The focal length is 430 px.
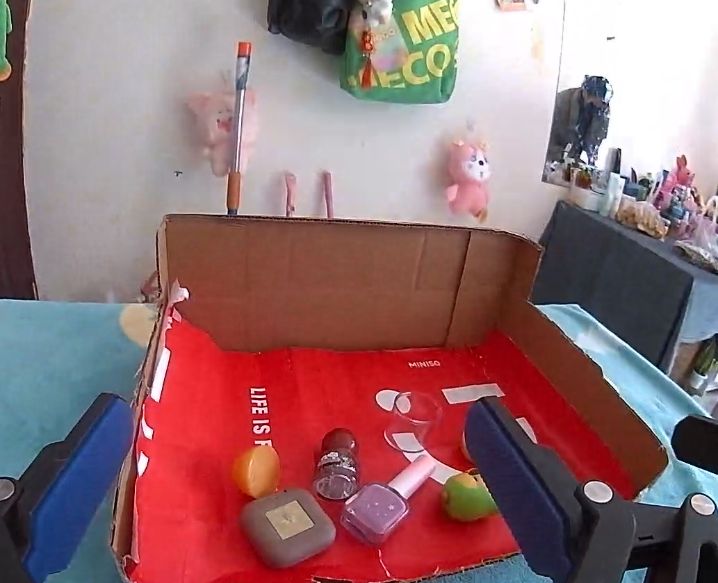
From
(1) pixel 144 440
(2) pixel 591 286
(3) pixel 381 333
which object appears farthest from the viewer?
(2) pixel 591 286

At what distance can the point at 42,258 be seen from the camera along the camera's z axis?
116.8cm

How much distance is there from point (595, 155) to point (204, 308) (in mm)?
1597

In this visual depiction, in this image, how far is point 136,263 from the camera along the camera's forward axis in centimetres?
126.1

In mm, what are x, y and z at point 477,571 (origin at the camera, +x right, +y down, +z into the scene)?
(84, 181, 230)

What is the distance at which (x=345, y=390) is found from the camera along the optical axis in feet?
1.231

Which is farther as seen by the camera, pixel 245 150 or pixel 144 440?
pixel 245 150

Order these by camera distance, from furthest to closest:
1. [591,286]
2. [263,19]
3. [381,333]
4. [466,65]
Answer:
[591,286]
[466,65]
[263,19]
[381,333]

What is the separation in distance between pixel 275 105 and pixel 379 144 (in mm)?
337

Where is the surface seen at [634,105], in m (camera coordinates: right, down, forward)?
(1.181, -0.740, 1.393)

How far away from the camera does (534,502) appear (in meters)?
0.076

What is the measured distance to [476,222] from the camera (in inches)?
56.45

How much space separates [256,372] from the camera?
38.1 cm

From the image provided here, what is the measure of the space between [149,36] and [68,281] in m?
0.862

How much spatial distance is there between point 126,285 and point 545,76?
162.1cm

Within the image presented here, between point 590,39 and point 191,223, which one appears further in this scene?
point 590,39

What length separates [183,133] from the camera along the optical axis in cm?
111.5

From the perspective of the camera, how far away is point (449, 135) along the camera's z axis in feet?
4.234

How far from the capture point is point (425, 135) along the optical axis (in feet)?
4.180

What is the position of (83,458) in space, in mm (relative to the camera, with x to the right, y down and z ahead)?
(-58, 37, 73)

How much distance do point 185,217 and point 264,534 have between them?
25.5 cm

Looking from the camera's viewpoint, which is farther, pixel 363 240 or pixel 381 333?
pixel 381 333

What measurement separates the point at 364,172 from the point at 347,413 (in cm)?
104.9
